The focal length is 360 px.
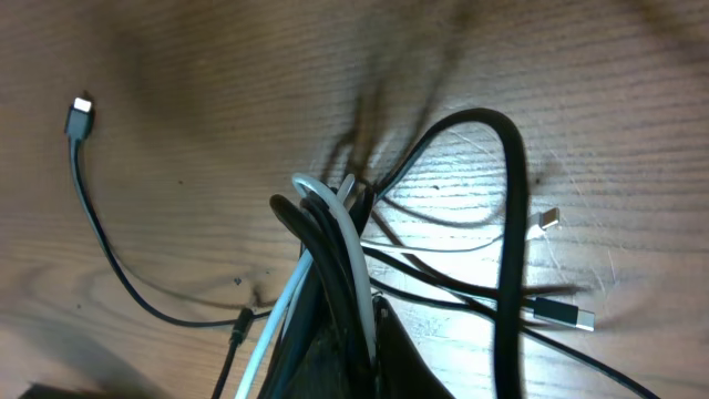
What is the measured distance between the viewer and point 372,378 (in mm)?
62

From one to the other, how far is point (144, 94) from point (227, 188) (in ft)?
0.22

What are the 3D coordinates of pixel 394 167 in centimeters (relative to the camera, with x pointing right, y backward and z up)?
(2.1, -17.2, 1.4)

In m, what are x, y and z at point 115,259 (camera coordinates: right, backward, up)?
(-0.186, -0.281, -0.049)

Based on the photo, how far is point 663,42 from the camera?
4.76 inches

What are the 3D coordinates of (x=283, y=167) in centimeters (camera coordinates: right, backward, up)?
(-3.6, -19.2, 1.6)

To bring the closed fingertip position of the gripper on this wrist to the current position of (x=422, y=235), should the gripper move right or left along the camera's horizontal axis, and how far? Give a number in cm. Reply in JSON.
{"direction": "right", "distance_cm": 3.7}

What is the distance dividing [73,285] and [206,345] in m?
0.14

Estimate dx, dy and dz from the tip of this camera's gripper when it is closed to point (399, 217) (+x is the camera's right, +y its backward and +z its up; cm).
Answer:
(2.5, -9.0, 2.5)

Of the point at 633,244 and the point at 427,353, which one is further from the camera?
the point at 427,353

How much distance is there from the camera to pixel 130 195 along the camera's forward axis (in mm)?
241

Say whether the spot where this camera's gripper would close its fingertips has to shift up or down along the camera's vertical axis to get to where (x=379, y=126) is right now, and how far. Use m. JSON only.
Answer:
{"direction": "up", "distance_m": 0.067}

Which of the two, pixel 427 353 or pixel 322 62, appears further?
pixel 427 353

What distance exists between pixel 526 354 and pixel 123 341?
35.2 cm

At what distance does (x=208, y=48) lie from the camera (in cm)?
17.3

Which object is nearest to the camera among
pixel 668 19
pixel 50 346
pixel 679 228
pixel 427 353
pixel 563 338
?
pixel 668 19

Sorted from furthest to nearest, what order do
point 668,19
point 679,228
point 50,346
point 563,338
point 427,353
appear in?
1. point 50,346
2. point 427,353
3. point 563,338
4. point 679,228
5. point 668,19

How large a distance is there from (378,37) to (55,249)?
323 millimetres

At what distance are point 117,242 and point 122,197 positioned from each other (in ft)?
0.15

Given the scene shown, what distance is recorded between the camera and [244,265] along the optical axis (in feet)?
0.78

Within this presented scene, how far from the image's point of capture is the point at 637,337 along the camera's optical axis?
0.569 ft

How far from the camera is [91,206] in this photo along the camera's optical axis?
25.9cm

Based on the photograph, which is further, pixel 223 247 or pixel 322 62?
pixel 223 247

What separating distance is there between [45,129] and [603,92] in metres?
0.31

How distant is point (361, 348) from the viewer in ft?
0.23

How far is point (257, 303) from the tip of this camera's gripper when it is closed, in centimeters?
17.4

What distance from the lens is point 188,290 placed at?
270 millimetres
